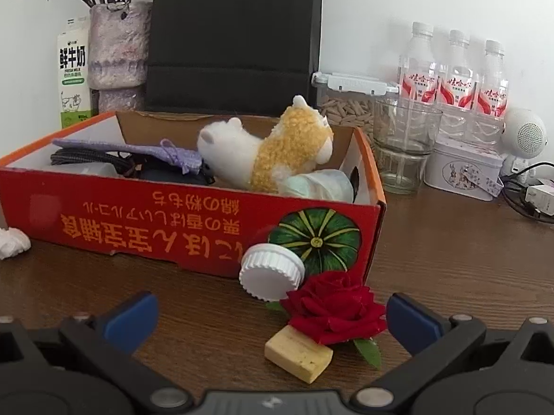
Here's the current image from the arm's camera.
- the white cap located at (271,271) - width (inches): 1.5
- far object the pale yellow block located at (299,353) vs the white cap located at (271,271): white cap
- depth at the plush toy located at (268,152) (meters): 0.327
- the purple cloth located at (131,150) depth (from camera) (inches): 11.3
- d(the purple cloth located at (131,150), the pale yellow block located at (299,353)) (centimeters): 22.0
